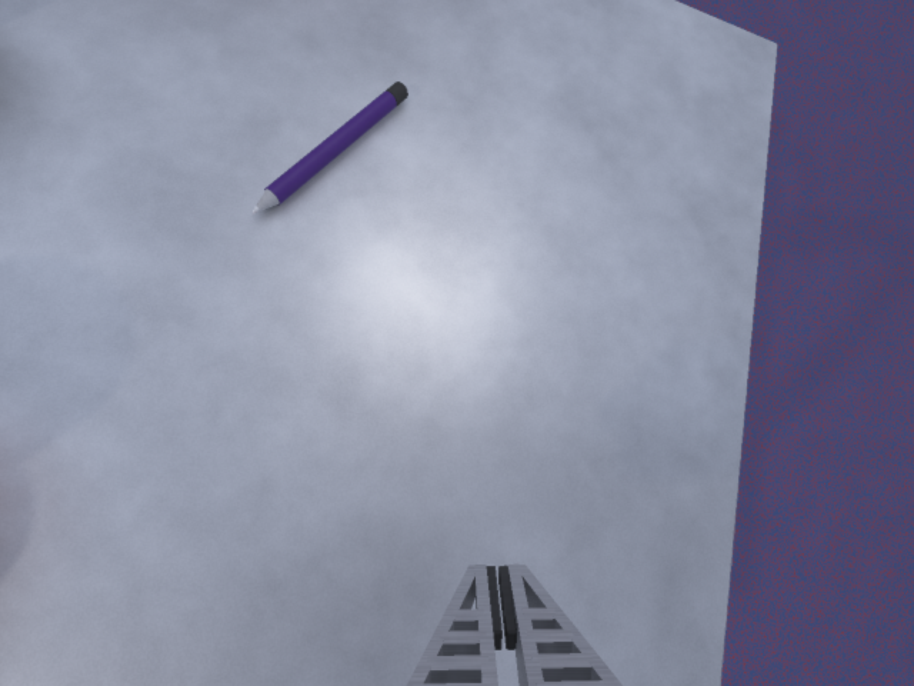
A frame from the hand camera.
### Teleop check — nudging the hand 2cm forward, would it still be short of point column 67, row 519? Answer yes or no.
Yes.

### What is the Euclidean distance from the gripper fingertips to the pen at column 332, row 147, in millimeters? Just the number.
207

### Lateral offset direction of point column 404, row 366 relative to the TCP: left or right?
left

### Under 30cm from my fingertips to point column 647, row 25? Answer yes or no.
No.

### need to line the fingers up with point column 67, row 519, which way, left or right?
left

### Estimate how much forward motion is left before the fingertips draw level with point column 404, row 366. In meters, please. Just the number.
0.10

